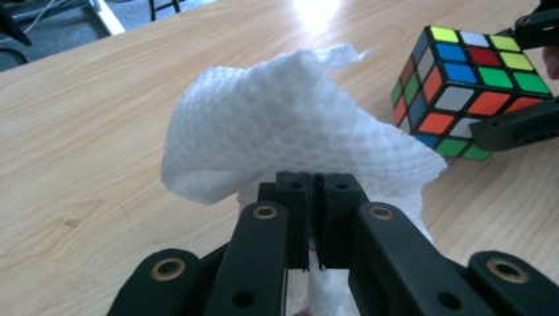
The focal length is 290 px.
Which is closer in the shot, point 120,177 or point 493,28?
point 120,177

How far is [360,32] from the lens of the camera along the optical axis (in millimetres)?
323

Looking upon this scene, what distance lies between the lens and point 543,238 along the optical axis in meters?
0.19

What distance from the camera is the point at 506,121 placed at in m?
0.15

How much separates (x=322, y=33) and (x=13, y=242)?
1.060 ft

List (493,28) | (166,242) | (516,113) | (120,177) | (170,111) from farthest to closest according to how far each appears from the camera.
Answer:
1. (493,28)
2. (170,111)
3. (120,177)
4. (166,242)
5. (516,113)

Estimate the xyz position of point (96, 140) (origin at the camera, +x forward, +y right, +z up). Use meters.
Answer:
(0.229, -0.147, 0.015)

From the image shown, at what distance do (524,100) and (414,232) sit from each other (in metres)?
0.13

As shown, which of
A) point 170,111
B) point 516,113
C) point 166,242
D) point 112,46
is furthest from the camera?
point 112,46

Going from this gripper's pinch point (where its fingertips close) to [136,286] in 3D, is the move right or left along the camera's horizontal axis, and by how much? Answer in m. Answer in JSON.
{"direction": "left", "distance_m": 0.036}

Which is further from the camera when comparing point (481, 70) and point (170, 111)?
point (170, 111)

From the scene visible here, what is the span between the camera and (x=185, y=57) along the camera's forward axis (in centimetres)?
29.2

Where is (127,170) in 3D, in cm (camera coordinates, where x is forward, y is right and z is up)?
(21.2, -11.3, -0.9)

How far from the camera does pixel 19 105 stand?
0.25 metres

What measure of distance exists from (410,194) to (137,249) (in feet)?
0.53

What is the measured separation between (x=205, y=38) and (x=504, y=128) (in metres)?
0.28

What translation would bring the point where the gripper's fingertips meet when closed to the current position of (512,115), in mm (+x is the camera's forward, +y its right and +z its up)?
(35, 112, 30)

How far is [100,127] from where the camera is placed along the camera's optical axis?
0.24m

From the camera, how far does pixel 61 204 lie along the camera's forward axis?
196 mm

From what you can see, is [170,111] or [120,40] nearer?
[170,111]

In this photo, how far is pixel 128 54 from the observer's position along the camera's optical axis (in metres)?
0.29

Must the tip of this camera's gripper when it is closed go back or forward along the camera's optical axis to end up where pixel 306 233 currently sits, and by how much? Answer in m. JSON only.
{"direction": "back", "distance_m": 0.032}

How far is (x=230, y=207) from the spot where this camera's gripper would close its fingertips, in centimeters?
9.7

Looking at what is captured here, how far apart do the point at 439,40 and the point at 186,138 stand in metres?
0.15

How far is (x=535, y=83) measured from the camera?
14.5 centimetres

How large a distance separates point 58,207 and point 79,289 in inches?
2.46

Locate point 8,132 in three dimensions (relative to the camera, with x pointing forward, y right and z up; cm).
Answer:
(23.2, -22.2, 2.1)
